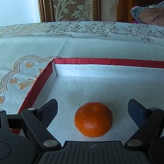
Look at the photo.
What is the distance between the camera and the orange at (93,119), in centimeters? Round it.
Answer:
about 14 centimeters
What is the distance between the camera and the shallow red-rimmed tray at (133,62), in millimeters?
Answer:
about 231 millimeters
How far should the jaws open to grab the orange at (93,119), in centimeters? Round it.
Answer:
about 4 centimeters
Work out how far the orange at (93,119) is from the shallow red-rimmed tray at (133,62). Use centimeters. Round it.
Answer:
about 13 centimeters
